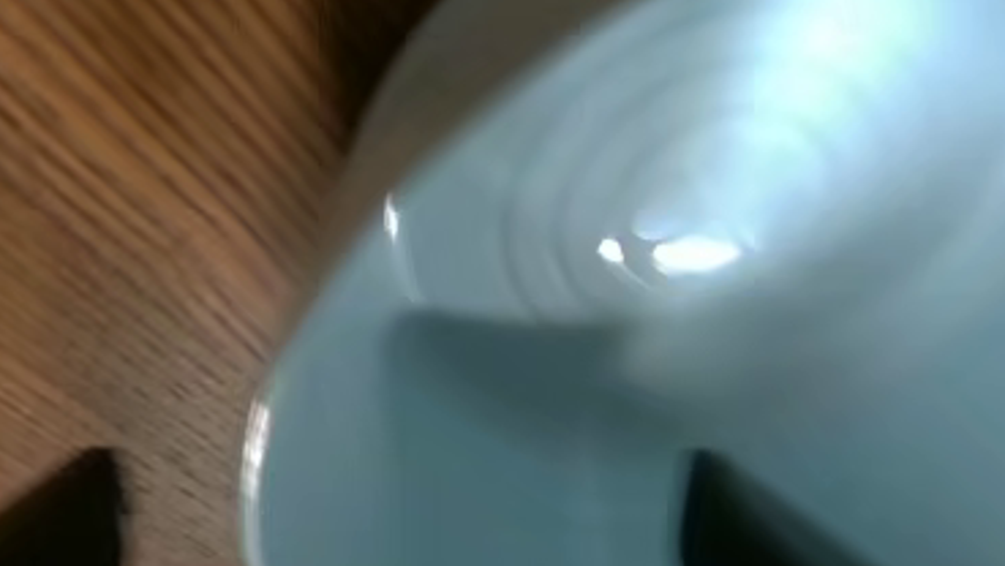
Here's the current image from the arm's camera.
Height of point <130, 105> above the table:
0.0 cm
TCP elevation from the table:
3.3 cm
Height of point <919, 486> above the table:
2.4 cm
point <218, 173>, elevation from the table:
0.0 cm
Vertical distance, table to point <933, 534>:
2.9 cm
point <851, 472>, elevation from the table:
1.9 cm
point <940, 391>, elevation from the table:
1.6 cm
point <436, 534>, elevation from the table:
3.2 cm
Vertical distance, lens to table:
9.4 cm
